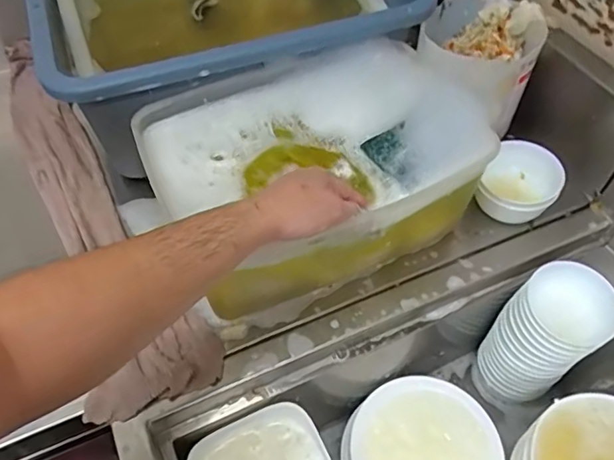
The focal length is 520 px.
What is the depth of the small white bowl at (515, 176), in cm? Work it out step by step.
Edges: (543, 146), (499, 222)
Actual size ≈ 11.6 cm
Size in the image = √((543 − 499)² + (222 − 146)²) = 88 px
Distance from the camera = focal length × actual size ÷ size in the image = 520 × 11.6 ÷ 88 = 68.5 cm
